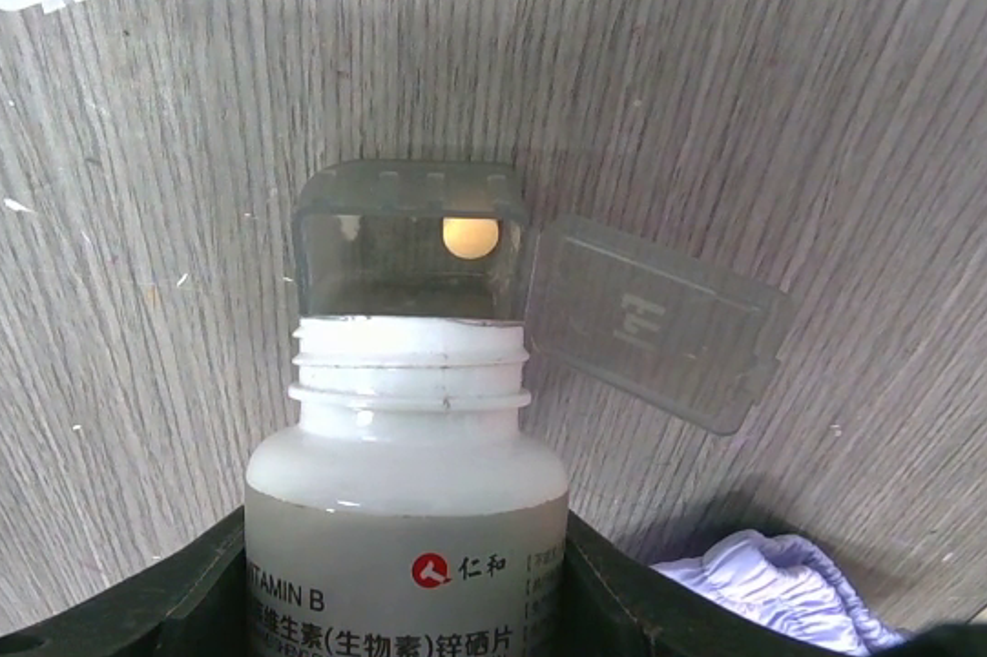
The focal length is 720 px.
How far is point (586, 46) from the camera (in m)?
0.114
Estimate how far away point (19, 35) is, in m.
0.114
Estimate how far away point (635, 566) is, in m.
0.100
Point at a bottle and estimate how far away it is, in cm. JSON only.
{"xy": [404, 579], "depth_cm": 9.1}
